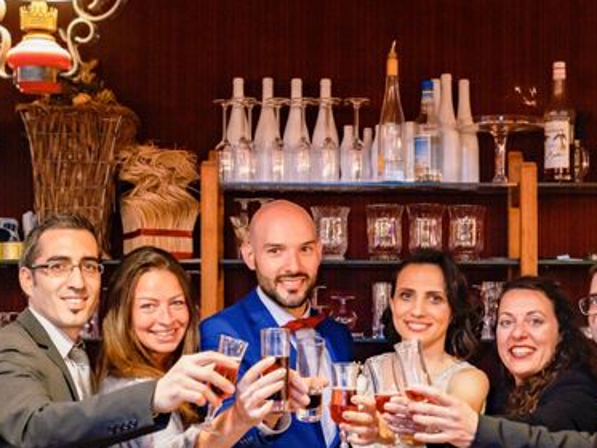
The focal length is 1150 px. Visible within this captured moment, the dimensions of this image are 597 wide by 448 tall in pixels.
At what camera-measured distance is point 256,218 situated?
3590mm

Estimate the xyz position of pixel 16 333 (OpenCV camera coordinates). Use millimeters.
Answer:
(-680, 265, 2797)

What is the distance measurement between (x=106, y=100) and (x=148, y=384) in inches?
96.6

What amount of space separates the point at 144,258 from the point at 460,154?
1938mm

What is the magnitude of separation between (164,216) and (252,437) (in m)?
1.56

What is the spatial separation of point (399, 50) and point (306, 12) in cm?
43

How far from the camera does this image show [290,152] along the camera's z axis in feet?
15.2

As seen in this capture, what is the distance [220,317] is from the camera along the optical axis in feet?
11.5

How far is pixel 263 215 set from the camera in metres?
3.54

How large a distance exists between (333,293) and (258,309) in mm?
1347

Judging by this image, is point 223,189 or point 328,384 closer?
point 328,384

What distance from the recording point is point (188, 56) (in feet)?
16.5

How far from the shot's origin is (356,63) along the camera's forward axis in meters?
4.97

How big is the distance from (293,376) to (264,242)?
0.99 metres

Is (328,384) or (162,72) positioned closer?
(328,384)

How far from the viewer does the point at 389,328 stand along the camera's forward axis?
12.1ft

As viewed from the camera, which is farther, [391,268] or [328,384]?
[391,268]

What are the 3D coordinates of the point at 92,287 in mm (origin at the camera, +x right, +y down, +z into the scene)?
(-526, 162, 2953)

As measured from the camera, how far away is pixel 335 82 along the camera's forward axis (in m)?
4.96

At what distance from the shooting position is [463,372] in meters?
3.24

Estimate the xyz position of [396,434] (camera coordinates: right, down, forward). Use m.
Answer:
(0.21, 0.45, 2.43)
